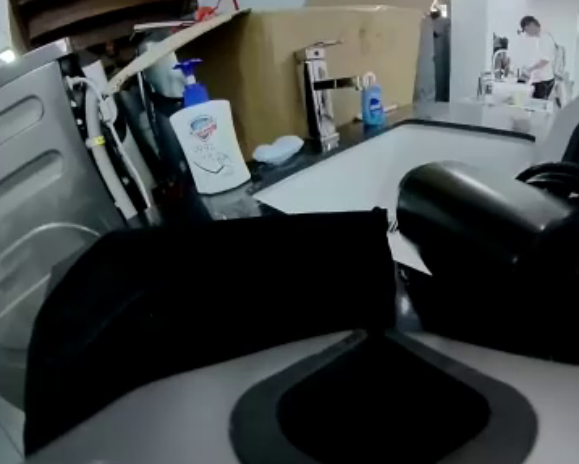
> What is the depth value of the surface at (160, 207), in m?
Roughly 0.37 m
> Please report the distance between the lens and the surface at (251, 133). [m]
Roughly 0.53 m
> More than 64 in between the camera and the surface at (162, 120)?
No
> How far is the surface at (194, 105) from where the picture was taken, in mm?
Roughly 288 mm
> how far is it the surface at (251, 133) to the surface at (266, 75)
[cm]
Roughly 15 cm
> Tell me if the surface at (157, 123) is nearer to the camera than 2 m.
Yes
